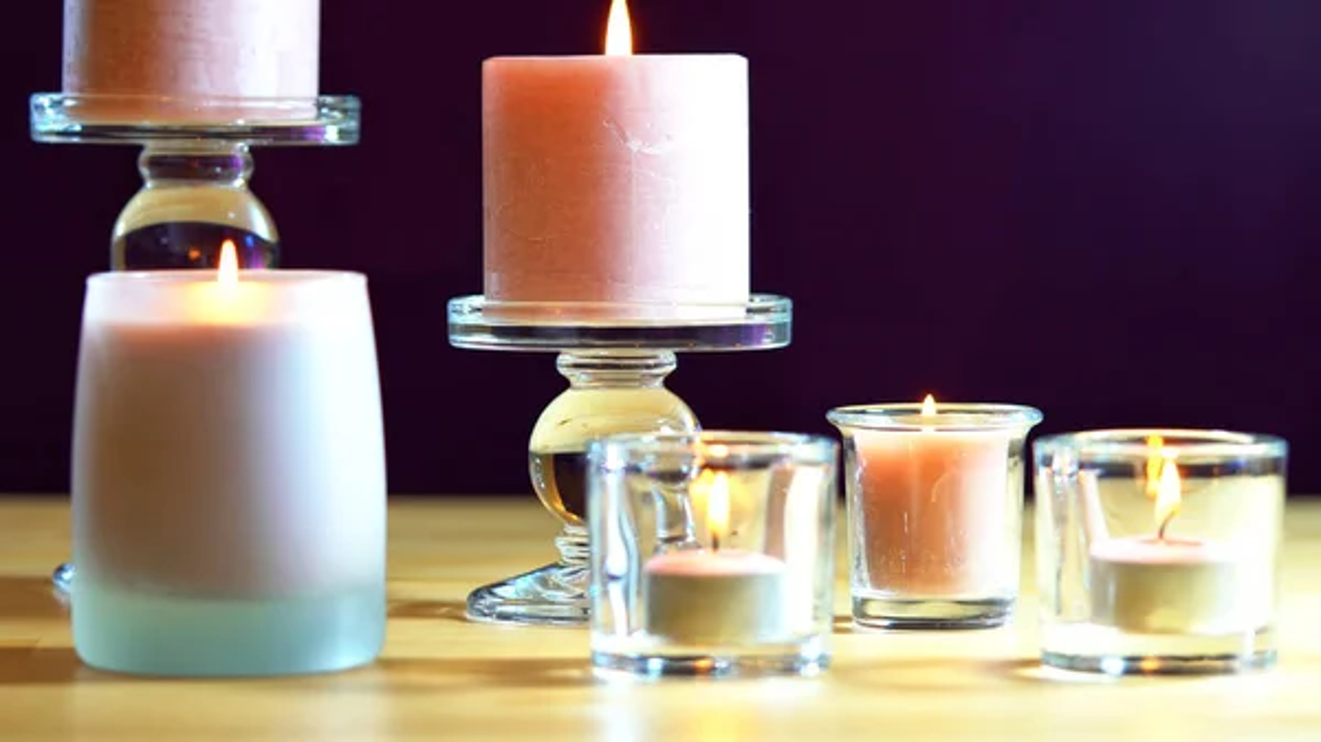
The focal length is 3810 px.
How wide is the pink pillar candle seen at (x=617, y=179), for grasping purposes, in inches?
3.0 in.
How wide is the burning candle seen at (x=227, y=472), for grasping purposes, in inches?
3.2 in.
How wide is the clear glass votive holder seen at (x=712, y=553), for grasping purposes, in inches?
3.1 in.
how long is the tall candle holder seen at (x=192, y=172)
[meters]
0.177 m.
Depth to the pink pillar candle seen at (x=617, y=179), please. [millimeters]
1092 mm.
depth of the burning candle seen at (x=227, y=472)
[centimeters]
101.3 cm.
